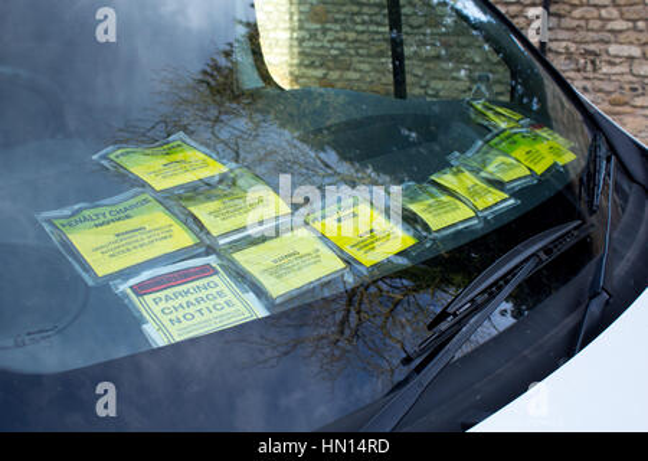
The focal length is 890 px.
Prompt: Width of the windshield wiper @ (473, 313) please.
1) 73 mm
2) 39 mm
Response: 2)

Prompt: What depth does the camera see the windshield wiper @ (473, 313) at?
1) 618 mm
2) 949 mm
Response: 2)

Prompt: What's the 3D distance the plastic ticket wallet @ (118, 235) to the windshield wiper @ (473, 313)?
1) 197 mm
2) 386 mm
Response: 2)

